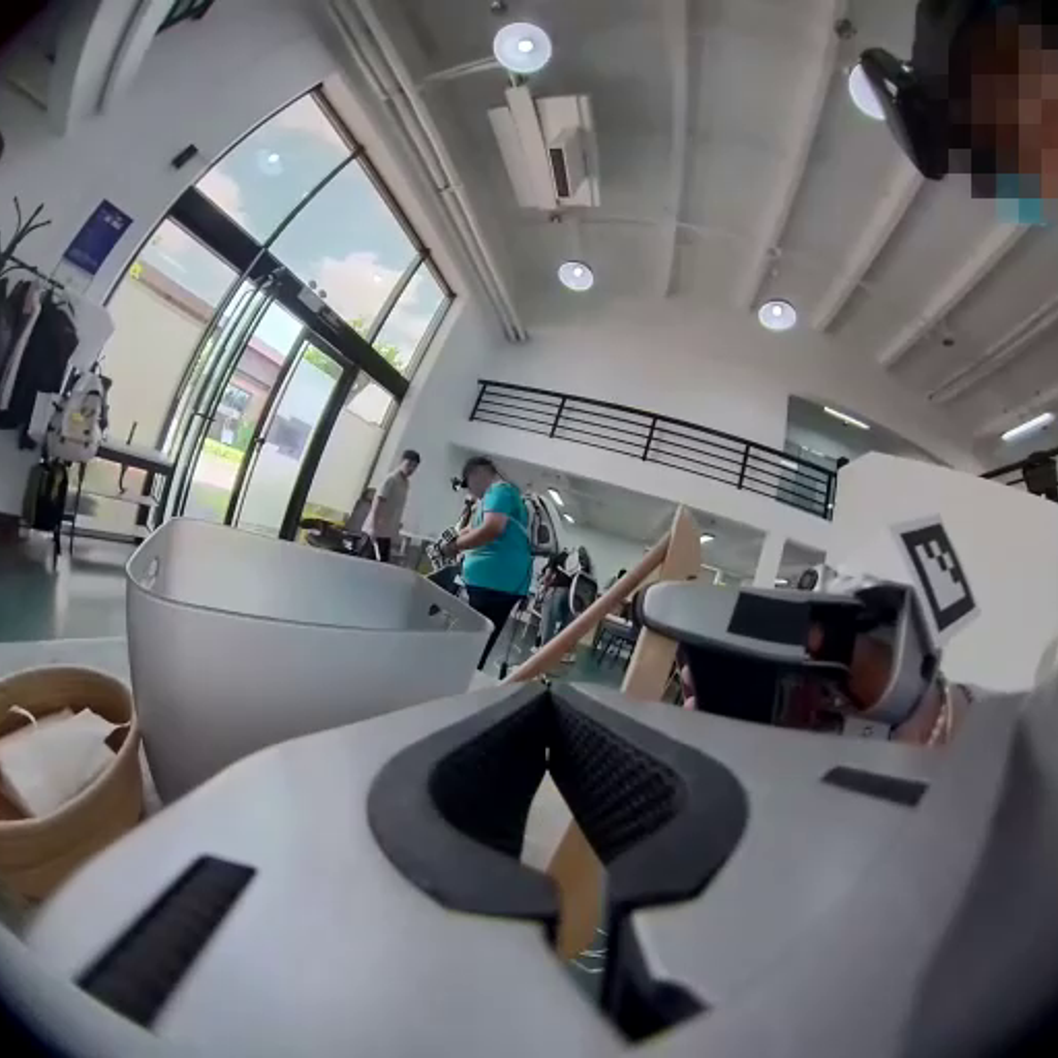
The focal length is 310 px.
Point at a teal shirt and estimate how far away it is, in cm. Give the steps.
Pixel: (505, 563)
Edges: (493, 588), (513, 487)
Span in pixels = sqrt((513 - 493)^2 + (588 - 487)^2) = 103 px
True span ≈ 60.7 cm
Depth = focal length * true span / span in pixels = 310 * 60.7 / 103 = 182.7 cm
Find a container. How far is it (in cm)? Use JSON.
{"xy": [261, 641], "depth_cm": 17.5}
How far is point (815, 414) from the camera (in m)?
4.523
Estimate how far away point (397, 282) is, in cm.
332.2
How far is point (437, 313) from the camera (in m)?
4.199
